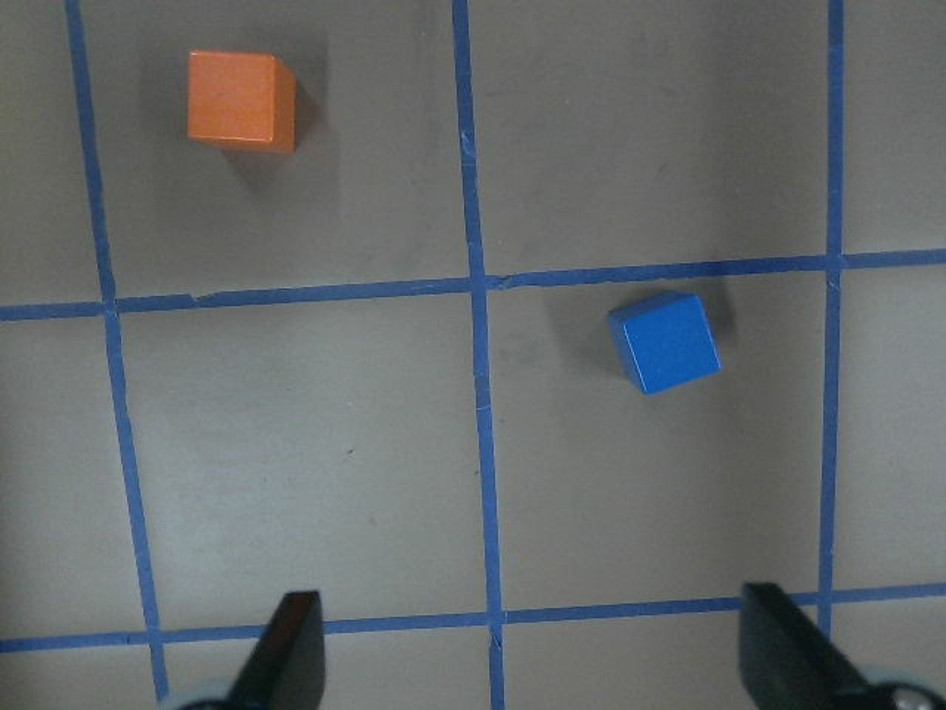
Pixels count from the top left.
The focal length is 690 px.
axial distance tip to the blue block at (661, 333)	256 mm.
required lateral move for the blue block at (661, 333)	Right.
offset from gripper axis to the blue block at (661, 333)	Right: 98 mm, then up: 43 mm.
